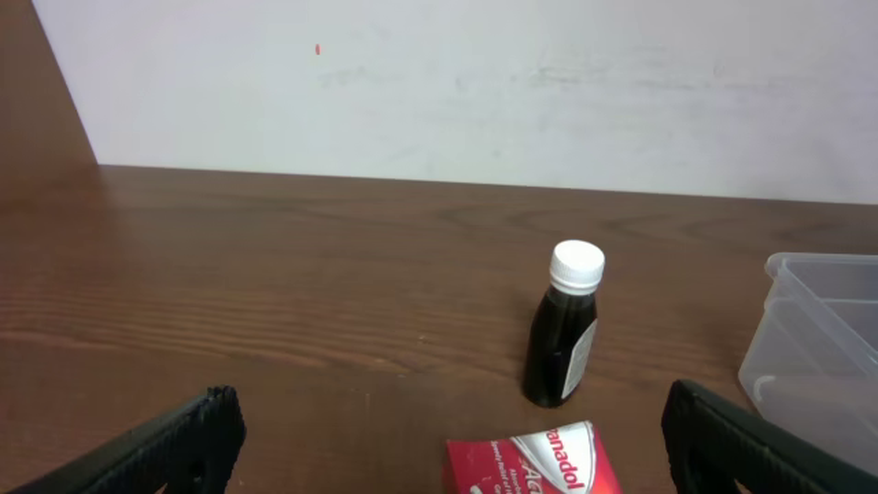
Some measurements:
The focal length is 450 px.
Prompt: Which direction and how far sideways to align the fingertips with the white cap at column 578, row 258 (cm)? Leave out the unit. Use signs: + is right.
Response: +7.8

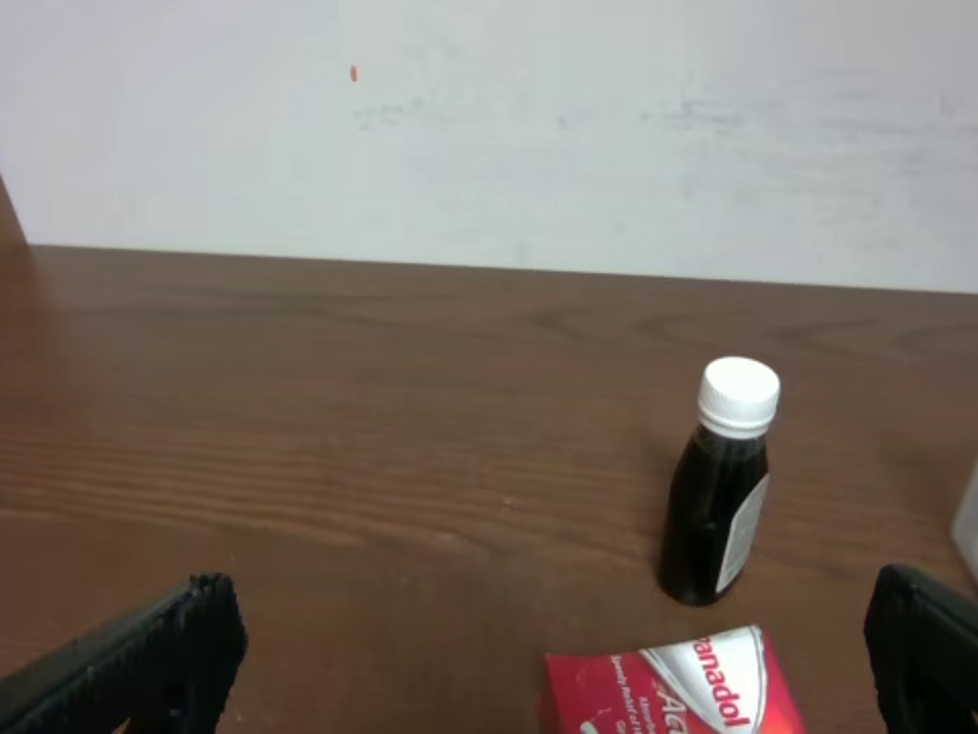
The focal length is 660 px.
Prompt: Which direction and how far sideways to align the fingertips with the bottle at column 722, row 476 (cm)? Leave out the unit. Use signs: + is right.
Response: +7.5

